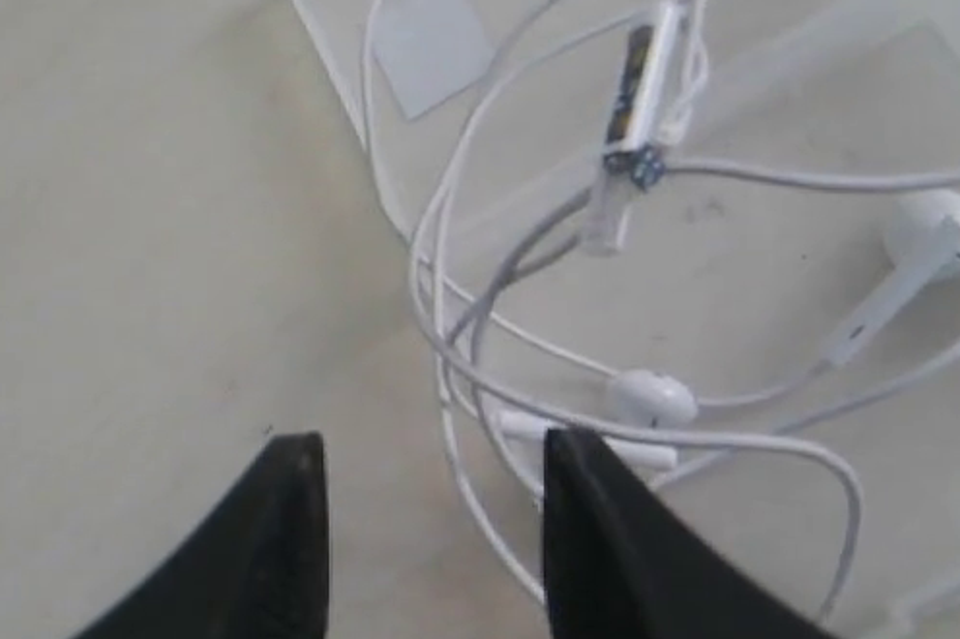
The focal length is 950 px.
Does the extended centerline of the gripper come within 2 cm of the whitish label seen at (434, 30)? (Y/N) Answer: N
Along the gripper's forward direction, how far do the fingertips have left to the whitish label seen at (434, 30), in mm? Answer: 131 mm
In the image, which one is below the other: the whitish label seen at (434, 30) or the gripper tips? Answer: the gripper tips
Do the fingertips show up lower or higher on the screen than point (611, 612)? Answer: higher
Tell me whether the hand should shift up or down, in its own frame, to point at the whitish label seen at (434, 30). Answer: up
